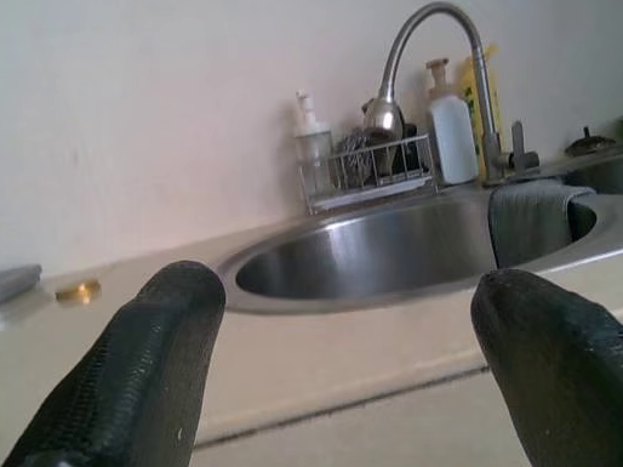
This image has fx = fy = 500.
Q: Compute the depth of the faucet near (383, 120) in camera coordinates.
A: around 52.8 centimetres
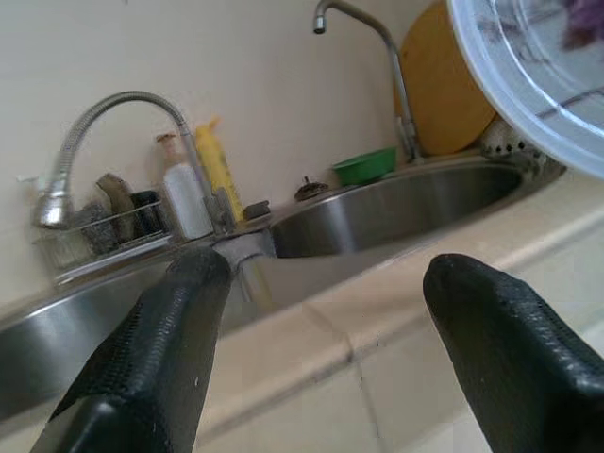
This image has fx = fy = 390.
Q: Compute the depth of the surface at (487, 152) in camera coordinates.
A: around 62.6 centimetres
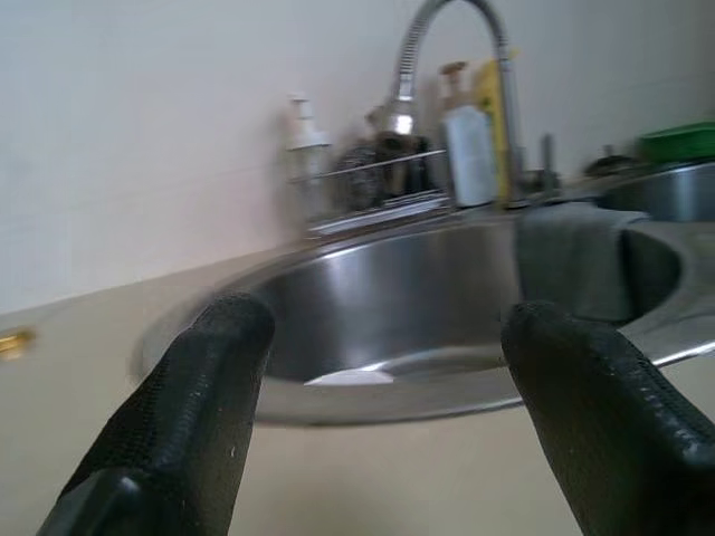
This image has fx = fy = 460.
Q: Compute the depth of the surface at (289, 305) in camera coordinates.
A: around 49.8 centimetres
